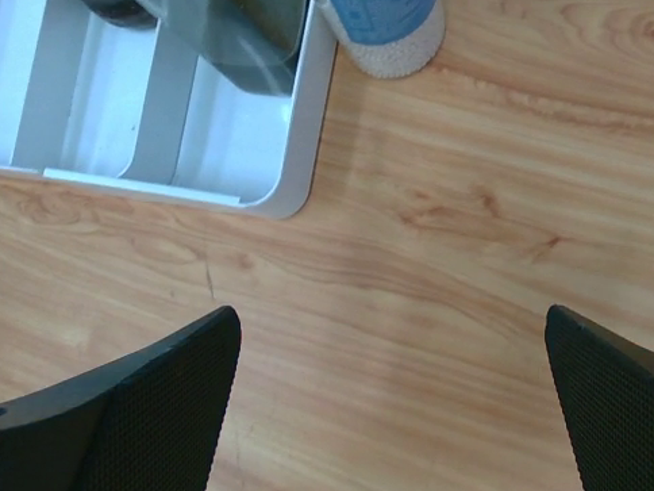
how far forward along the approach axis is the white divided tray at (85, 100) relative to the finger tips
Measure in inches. 8 inches
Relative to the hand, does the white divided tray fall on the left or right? Left
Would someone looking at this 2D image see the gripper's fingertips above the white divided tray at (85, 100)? No
